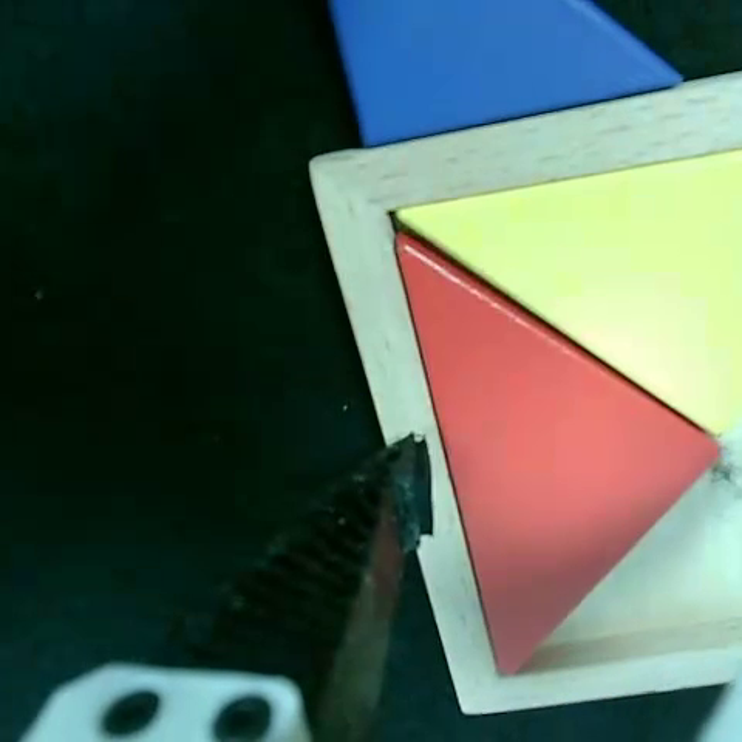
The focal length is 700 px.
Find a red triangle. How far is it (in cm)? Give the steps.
Location: (569, 462)
Opposite edges: (447, 456), (661, 404)
Size in the image = √((661 − 447)² + (456 − 404)²) = 220 px
True size ≈ 4.0 cm
Depth = focal length × true size ÷ size in the image = 700 × 4.0 ÷ 220 = 12.7 cm
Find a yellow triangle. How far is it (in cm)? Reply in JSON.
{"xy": [693, 271], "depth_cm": 11.8}
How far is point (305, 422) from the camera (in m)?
0.133
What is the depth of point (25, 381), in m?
0.126
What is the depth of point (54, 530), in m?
0.139
